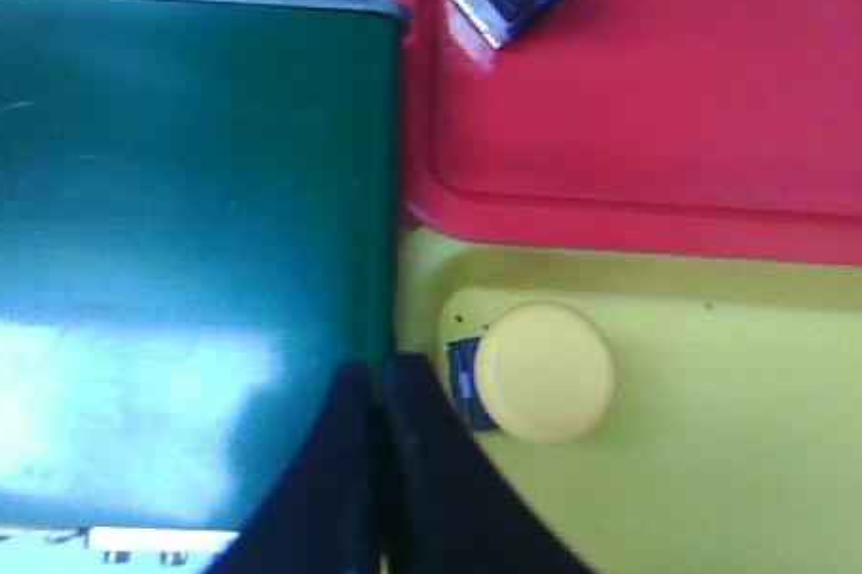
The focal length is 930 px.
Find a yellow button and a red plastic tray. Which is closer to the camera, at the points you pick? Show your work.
Yellow button: pixel (544, 366), depth ≈ 25.0 cm
Red plastic tray: pixel (754, 78), depth ≈ 35.5 cm
Depths: 25.0 < 35.5
Closer: yellow button
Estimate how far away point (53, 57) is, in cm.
26.9
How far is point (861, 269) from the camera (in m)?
0.306
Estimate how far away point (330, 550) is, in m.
0.074
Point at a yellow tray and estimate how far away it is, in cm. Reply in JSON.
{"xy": [781, 480], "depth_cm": 31.8}
